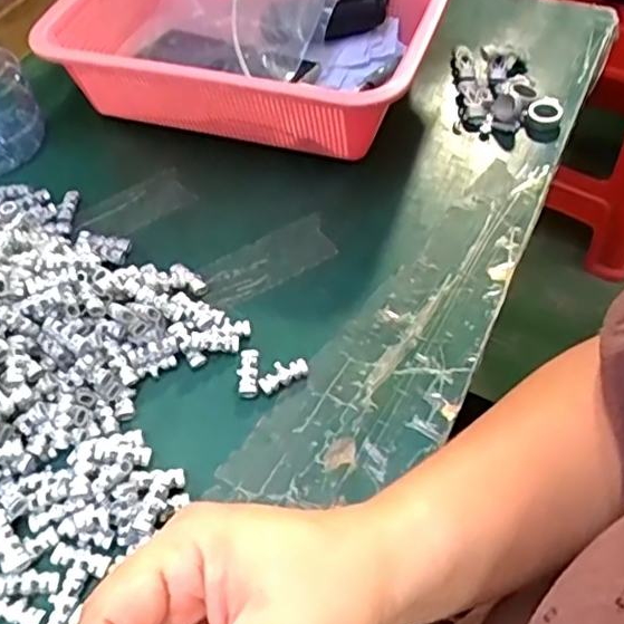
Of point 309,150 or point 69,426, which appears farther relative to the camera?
point 309,150

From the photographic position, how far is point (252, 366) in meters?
0.398

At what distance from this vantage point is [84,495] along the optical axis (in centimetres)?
34.7

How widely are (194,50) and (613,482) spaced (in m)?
0.440

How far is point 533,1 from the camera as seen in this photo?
618 mm

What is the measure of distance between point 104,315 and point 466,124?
0.316 m

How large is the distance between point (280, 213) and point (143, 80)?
146mm

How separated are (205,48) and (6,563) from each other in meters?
0.405

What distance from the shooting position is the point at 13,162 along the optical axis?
1.745ft

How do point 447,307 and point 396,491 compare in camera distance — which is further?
point 447,307

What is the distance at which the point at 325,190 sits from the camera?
1.634 feet

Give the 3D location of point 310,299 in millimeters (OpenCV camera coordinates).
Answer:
(-1, -8, 436)

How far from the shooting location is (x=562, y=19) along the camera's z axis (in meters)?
0.622

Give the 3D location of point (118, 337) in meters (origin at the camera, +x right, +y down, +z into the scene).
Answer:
(-0.117, 0.016, 0.397)

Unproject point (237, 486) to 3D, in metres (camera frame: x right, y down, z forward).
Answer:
(-0.041, 0.094, 0.360)

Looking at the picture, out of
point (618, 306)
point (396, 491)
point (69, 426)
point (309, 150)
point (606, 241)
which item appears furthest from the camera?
point (606, 241)

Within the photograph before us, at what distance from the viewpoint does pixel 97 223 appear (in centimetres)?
48.9

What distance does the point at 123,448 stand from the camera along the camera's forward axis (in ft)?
1.202

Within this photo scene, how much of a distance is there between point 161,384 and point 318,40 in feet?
1.017

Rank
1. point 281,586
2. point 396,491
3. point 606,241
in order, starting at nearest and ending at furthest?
point 281,586 → point 396,491 → point 606,241

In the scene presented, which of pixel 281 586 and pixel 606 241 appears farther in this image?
pixel 606 241

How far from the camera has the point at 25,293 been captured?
0.386m

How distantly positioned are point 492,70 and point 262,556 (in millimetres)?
468
